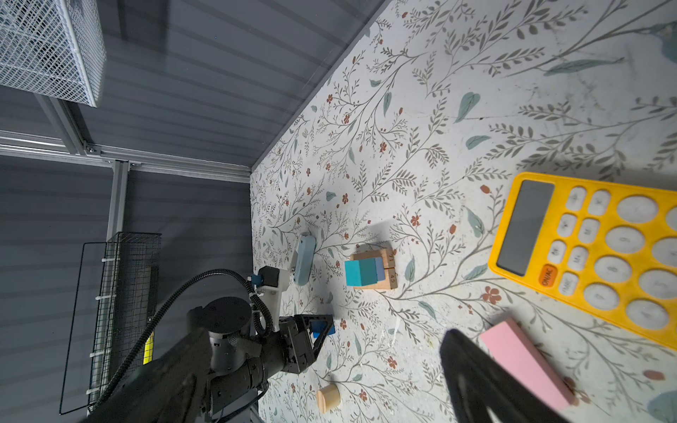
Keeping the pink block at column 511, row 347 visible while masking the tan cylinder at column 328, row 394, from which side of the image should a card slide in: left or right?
Left.

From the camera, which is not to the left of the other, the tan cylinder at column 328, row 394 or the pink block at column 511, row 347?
The pink block.

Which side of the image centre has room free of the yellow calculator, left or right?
Left.

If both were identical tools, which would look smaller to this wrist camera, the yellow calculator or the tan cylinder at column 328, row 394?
The tan cylinder.

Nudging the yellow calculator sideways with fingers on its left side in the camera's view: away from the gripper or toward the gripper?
Away from the gripper.

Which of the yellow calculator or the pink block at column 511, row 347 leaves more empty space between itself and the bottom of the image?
The yellow calculator.

